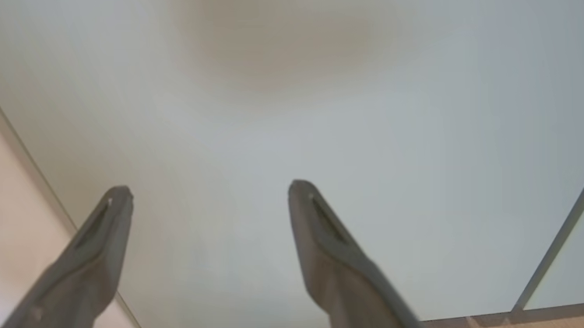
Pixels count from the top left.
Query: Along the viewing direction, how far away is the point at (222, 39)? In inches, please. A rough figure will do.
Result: 8 in
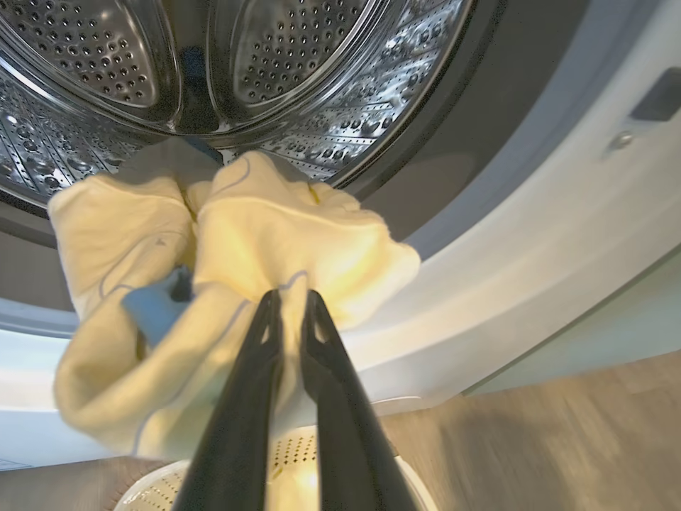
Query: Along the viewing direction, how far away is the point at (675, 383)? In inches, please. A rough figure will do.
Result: 27 in
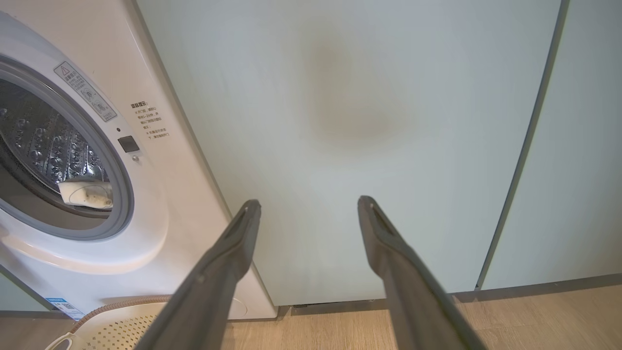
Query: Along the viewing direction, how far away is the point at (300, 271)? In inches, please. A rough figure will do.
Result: 17 in
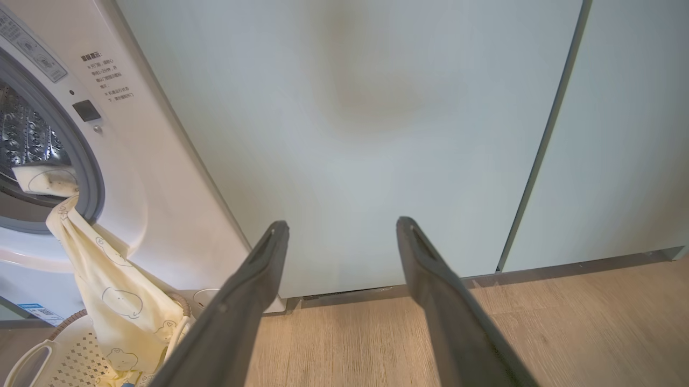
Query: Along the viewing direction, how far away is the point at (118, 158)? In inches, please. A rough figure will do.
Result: 13 in
